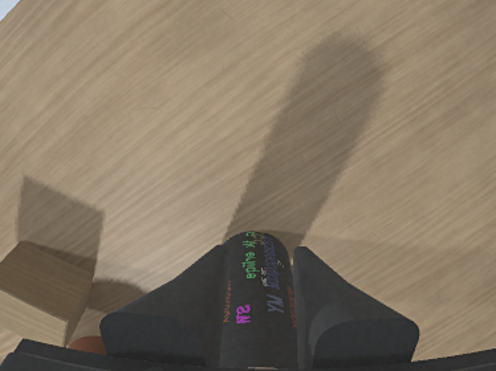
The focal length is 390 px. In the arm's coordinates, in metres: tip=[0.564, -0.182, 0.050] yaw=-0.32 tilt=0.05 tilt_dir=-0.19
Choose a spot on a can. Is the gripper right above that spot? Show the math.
Can: pixel (259, 305)
Where the gripper would land: (252, 135)
Gap right in the image ≈ 0.002 m
Gap up in the image ≈ -0.068 m
Image right, in the arm's axes = (cos(yaw), sin(yaw)) = (cos(-0.32), sin(-0.32)) = (0.949, -0.315)
Image up, in the arm's axes = (-sin(yaw), cos(yaw)) = (0.315, 0.949)
Move = gap right × image right + gap up × image up = 0.002 × (0.949, -0.315) + (-0.068) × (0.315, 0.949) = (-0.020, -0.065) m
Target = tip + move = (0.564, -0.182) + (-0.020, -0.065) = (0.544, -0.247) m
Distance to move = √((-0.020)² + (-0.065)²) = 0.068 m
Lined up (within 0.02 m)? 0.068 ≥ 0.02, so no
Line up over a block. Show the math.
Block: pixel (37, 294)
Where the gripper would land: (252, 135)
Gap right in the image ≈ -0.152 m
Gap up in the image ≈ -0.102 m
Image right, in the arm's axes = (cos(yaw), sin(yaw)) = (cos(-0.32), sin(-0.32)) = (0.949, -0.315)
Image up, in the arm's axes = (-sin(yaw), cos(yaw)) = (0.315, 0.949)
Move = gap right × image right + gap up × image up = -0.152 × (0.949, -0.315) + (-0.102) × (0.315, 0.949) = (-0.176, -0.049) m
Target = tip + move = (0.564, -0.182) + (-0.176, -0.049) = (0.388, -0.231) m
Distance to move = √((-0.176)² + (-0.049)²) = 0.183 m
Already lined up (within 0.02 m)? 0.183 ≥ 0.02, so no
